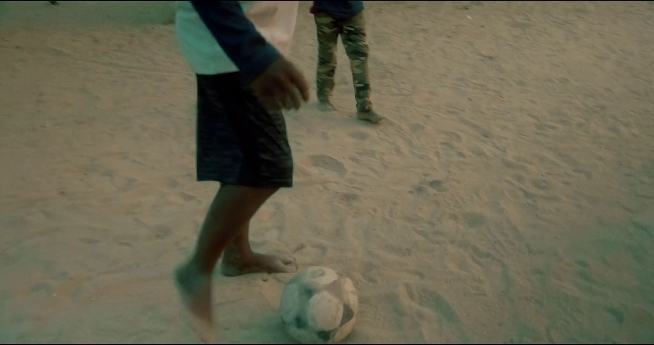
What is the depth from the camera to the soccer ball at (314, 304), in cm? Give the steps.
Edge pixels: (279, 304), (358, 304)
Physical span across the line of sight ≈ 27.1 cm
Span in the image = 358 − 279 = 79 px
Focal length ≈ 570 px
Distance = focal length × physical span / span in the image = 570 × 27.1 / 79 = 195.5 cm
